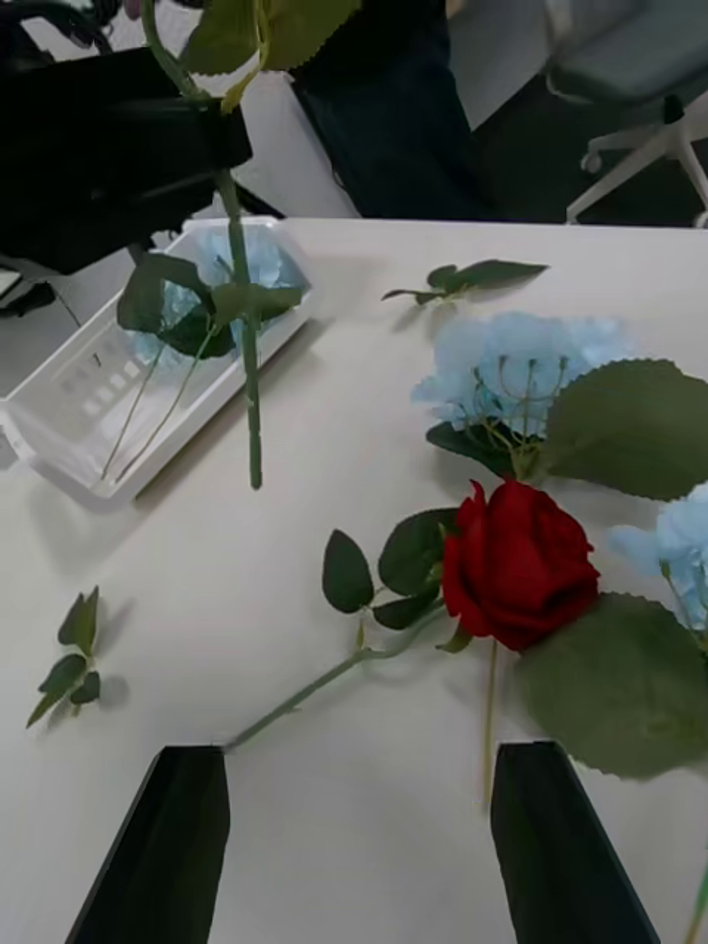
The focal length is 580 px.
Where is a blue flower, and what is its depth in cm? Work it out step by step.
Position in the image: (512, 369)
Endpoints: (518, 431), (527, 313)
Size in pixels = sqrt((527 - 518)**2 + (431 - 313)**2) = 118 px
True size ~ 7.4 cm
Depth = focal length * true size / size in pixels = 580 * 7.4 / 118 = 36.4 cm
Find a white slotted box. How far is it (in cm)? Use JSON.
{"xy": [67, 421], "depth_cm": 78.6}
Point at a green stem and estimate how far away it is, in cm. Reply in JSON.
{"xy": [288, 705], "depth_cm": 37.5}
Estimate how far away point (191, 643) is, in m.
0.45
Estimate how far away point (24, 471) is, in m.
0.87
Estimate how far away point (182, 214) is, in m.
0.24
